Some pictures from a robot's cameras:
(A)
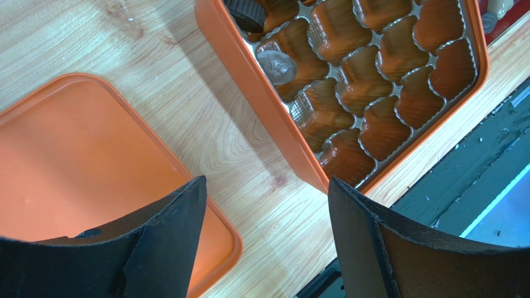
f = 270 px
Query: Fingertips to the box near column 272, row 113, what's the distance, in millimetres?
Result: 55 millimetres.
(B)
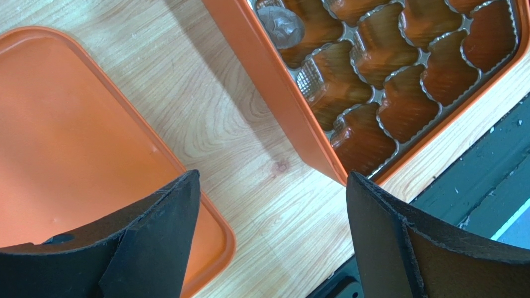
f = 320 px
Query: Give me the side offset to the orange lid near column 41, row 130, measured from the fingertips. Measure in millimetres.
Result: My estimate is 128 millimetres to the left.
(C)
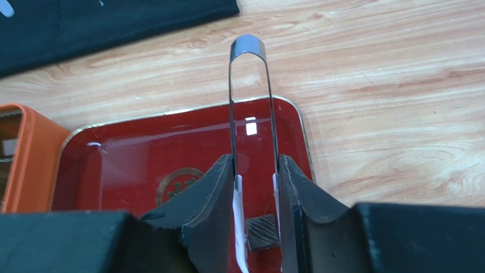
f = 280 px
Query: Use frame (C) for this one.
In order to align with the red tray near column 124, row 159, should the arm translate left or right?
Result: Left!
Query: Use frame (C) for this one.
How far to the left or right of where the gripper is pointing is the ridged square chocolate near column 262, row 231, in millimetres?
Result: My estimate is 7 millimetres to the right.
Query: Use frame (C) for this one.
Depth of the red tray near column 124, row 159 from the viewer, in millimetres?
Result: About 283 millimetres.
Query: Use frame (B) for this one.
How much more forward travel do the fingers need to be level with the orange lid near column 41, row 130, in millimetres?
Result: Roughly 34 millimetres.
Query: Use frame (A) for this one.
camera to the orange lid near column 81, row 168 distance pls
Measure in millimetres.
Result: Depth: 180 millimetres.
